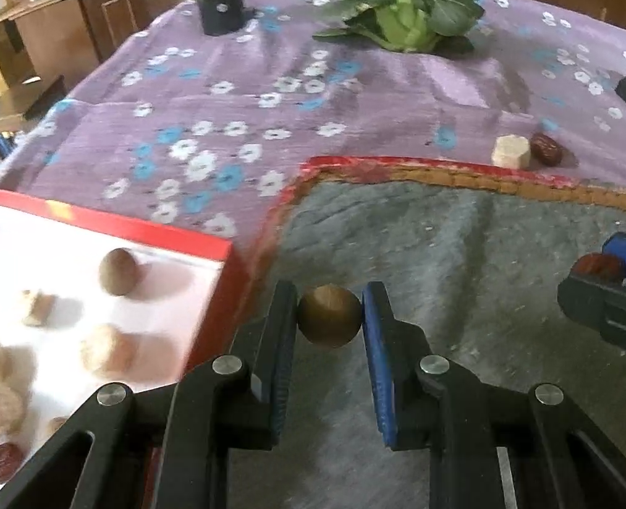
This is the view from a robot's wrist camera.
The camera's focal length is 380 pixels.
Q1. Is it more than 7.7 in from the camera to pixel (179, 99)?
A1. yes

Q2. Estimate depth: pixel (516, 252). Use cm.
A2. around 19.1 cm

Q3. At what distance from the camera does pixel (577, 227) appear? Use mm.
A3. around 195 mm

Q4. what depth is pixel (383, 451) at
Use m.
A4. around 0.141 m

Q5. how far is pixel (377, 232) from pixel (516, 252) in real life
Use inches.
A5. around 3.2 in

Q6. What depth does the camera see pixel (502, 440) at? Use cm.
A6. around 6.7 cm

